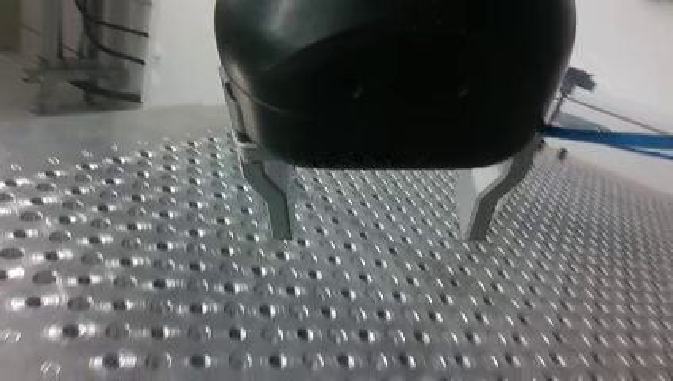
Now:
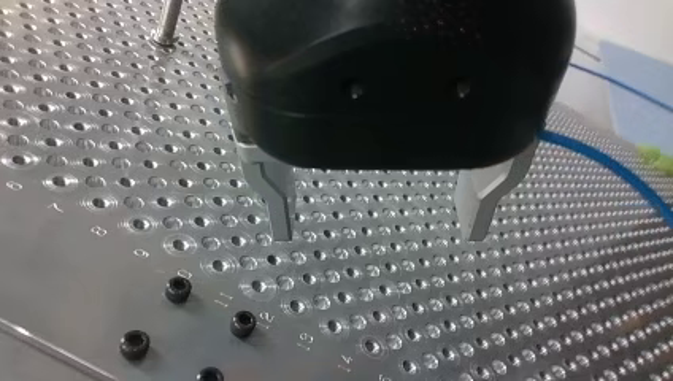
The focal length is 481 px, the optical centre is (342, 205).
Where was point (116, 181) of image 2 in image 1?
[185, 363]
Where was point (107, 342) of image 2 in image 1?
out of view
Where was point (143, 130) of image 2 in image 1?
[237, 288]
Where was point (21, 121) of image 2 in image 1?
[93, 280]
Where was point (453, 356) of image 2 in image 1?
out of view
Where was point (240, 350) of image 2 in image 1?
out of view
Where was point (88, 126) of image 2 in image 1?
[171, 284]
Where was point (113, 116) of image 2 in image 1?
[205, 271]
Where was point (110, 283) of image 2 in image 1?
out of view
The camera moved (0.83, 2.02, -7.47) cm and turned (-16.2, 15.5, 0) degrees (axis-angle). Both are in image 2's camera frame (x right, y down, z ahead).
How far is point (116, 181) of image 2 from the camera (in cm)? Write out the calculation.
Match in image 1: (185, 363)
Lens distortion: small
With the camera's turn undone = (185, 363) rotated by (16.2, -15.5, 0) degrees = (36, 232)
Disparity in x = 36 - 116 = -80 px
Pixels from centre = 36 - 342 = -306 px
Depth = (focal length × move right - pixels from centre × move ahead) / disparity = (481 × 0.83 - (-306) × (-7.47)) / (-80) = (399.23 - 2285.82) / (-80) = -1886.59 / (-80) = 23.6 cm
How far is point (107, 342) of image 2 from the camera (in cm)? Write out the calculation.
Match in image 1: out of view, so can't triangulate
Depth by eye ≈ 17.3 cm
